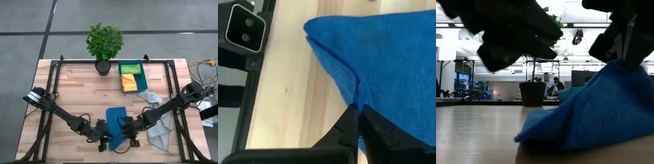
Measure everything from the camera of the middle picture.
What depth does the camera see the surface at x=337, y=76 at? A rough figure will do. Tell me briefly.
Somewhere near 7 in.
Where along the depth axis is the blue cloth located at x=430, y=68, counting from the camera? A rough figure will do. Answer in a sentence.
That's 6 in.
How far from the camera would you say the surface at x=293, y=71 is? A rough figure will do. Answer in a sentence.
That's 8 in.
